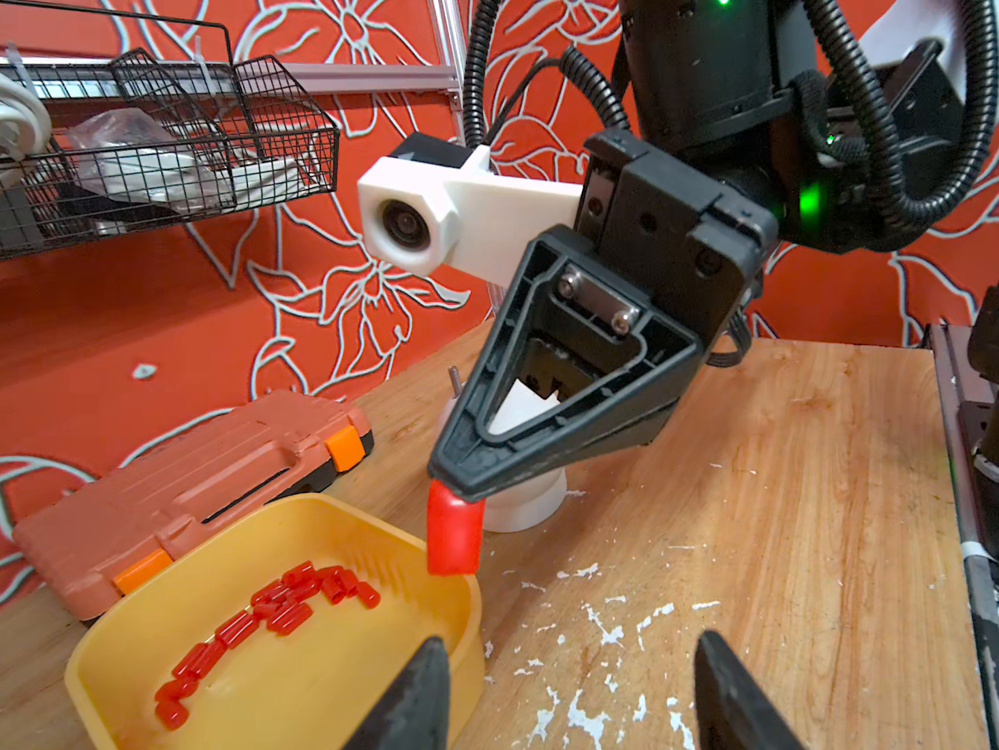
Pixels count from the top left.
Query: The yellow tray at (95,669): lateral and vertical shift needed to align the TCP?
Result: left: 28.9 cm / down: 18.0 cm
Query: How far is the yellow tray at (95,669) beyond where the jaws currently end, along the gripper axis?
Result: 11.9 cm
